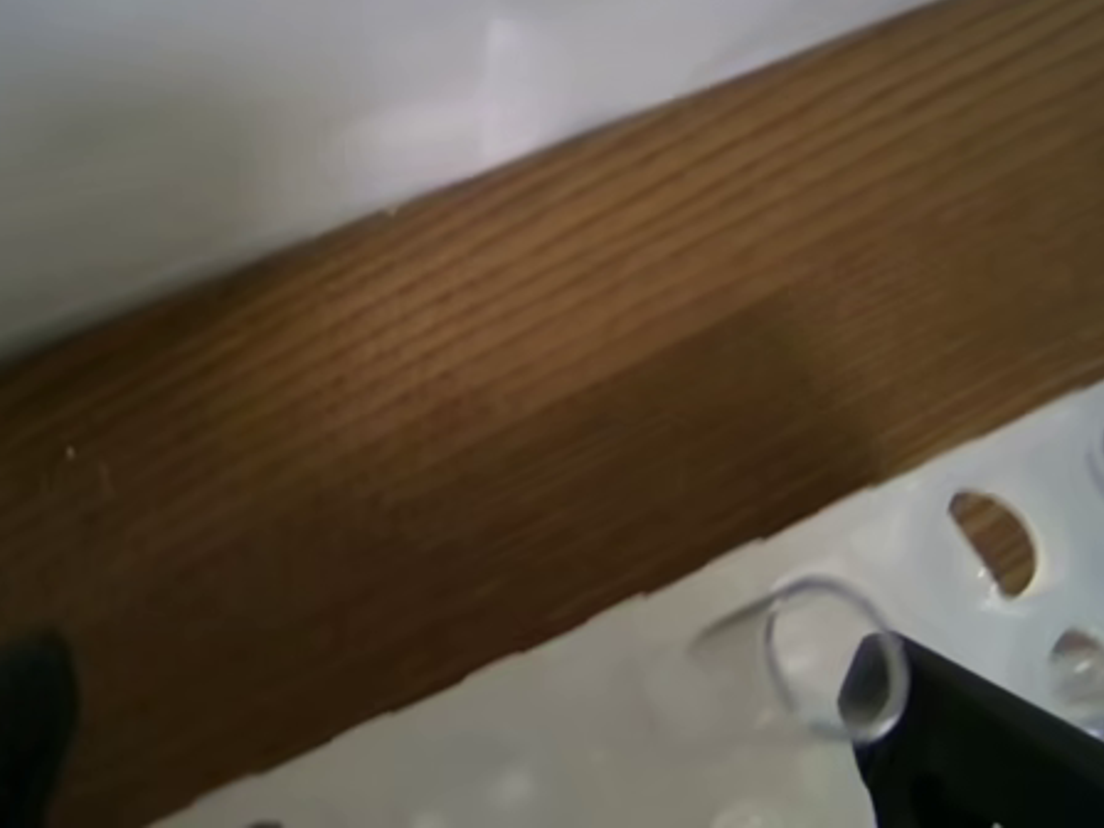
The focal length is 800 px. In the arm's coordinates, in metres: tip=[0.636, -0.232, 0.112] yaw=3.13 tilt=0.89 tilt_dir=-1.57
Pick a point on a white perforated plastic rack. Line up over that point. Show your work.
White perforated plastic rack: at (568, 742)
Going straight down, the gripper lands at: (462, 694)
Offset right in the picture ≈ 0.016 m
Offset up in the picture ≈ -0.006 m
Picture right, in the arm's axes = (cos(yaw), sin(yaw)) = (cos(3.13), sin(3.13)) = (-1.000, 0.012)
Picture up, in the arm's axes = (-sin(yaw), cos(yaw)) = (-0.012, -1.000)
Move = offset right × picture right + offset up × picture up = 0.016 × (-1.000, 0.012) + (-0.006) × (-0.012, -1.000) = (-0.016, 0.006) m
New position = tip + move = (0.636, -0.232) + (-0.016, 0.006) = (0.620, -0.226) m
Distance to move = √((-0.016)² + 0.006²) = 0.017 m
Already lined up (within 0.02 m)? 0.017 < 0.02, so yes
